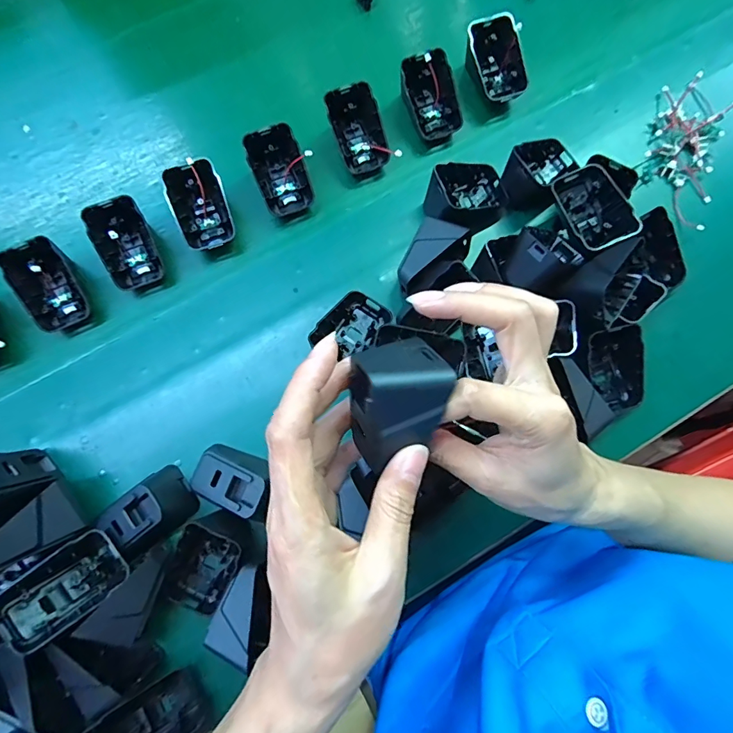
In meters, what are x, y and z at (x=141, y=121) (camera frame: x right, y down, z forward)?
(-0.213, -0.232, 0.404)

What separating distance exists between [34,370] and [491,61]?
496 millimetres

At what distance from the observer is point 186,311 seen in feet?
1.183

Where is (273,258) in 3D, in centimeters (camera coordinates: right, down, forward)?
(-8.2, -9.5, 37.5)

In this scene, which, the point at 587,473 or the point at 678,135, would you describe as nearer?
the point at 587,473

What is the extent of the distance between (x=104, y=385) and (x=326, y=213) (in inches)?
9.46

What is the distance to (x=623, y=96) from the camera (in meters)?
0.412

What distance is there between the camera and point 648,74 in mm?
426

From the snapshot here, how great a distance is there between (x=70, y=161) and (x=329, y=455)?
1.275 feet

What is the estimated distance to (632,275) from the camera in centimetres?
34.3

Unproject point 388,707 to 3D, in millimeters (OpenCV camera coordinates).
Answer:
(16, 252, 316)

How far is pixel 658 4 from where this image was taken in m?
0.448

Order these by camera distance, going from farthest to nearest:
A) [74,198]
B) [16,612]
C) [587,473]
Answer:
1. [74,198]
2. [16,612]
3. [587,473]

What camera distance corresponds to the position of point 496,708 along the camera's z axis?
0.688ft

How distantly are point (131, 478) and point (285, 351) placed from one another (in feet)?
0.516

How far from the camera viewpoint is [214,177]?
1.157 ft

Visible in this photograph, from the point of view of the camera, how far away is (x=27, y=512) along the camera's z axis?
28.0 cm

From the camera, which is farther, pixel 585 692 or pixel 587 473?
pixel 587 473

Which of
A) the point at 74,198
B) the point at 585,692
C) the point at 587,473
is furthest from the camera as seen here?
the point at 74,198

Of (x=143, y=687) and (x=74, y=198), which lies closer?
(x=143, y=687)

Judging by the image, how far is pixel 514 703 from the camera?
0.683ft

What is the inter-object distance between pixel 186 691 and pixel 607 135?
594 mm

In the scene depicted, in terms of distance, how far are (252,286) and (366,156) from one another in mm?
161
